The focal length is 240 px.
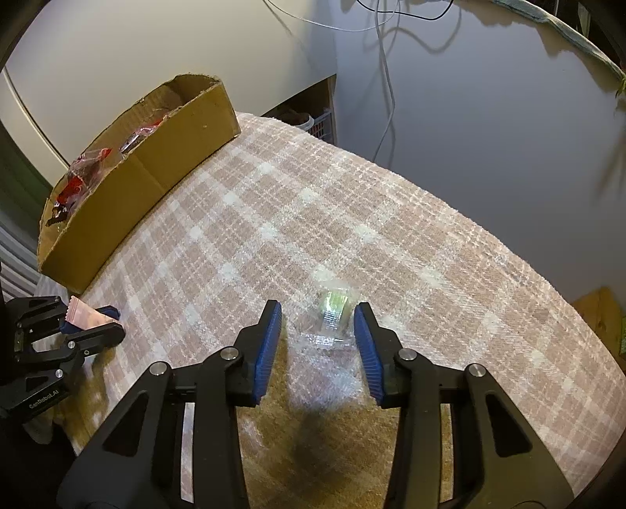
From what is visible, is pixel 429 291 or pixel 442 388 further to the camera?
pixel 429 291

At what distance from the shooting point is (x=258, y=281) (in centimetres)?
14.3

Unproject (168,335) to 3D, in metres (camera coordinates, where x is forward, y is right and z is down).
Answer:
(0.133, -0.097, 0.057)

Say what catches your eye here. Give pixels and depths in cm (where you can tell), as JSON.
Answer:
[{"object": "clear-wrapped green candy", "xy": [333, 313]}, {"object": "pink-and-white checked cloth", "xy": [352, 219], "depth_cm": 15.4}]

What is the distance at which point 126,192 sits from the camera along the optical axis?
0.155 metres

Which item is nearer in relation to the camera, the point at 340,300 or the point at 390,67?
the point at 340,300

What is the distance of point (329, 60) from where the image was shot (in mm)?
480

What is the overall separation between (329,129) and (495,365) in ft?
2.429

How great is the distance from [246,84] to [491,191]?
617mm

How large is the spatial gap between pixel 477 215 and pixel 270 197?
643 mm

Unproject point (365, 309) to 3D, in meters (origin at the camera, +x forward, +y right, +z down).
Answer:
(0.103, 0.023, 0.026)

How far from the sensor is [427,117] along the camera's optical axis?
468 mm

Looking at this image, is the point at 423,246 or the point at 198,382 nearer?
the point at 198,382

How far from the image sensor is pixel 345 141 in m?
0.738

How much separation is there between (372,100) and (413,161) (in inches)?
8.05

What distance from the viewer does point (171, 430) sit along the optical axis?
4.5 centimetres

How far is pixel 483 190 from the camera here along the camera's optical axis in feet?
1.639

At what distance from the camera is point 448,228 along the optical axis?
0.143m
